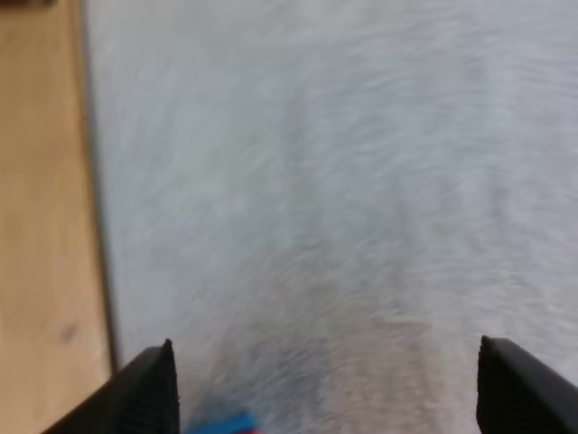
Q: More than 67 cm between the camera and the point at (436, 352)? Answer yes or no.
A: no
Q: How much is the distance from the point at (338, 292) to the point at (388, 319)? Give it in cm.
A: 3.0
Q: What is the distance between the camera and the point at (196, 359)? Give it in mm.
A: 270
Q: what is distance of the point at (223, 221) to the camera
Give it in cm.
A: 28.3
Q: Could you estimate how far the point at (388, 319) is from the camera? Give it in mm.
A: 285
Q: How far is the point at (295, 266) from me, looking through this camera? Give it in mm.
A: 284
